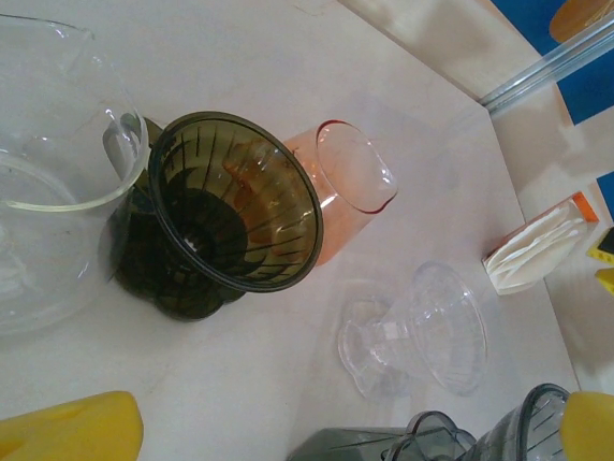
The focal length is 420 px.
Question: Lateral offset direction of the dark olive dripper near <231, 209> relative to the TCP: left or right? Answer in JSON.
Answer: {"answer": "left"}

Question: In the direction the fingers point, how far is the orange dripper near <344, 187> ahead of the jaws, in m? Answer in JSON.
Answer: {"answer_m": 0.218}

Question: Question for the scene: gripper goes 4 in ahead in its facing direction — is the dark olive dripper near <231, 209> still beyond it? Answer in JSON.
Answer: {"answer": true}

